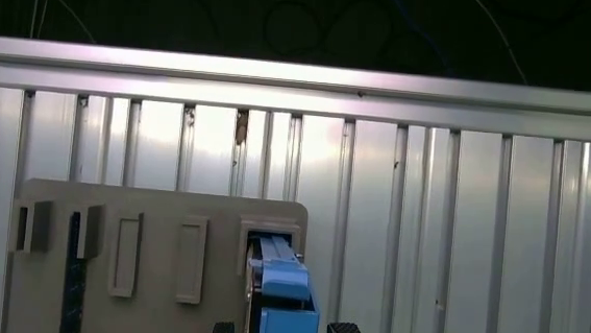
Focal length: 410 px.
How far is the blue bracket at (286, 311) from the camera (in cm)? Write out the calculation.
Real size ~ 2.1 cm
Edge pixels: (260, 312), (318, 310)
Apparent size = sqrt((318 - 260)**2 + (312 - 310)**2) = 58 px
Depth = focal length * real size / apparent size = 410 * 2.1 / 58 = 14.8 cm
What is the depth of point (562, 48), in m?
1.153
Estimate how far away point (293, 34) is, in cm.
113.3
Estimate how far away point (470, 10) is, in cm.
114.3
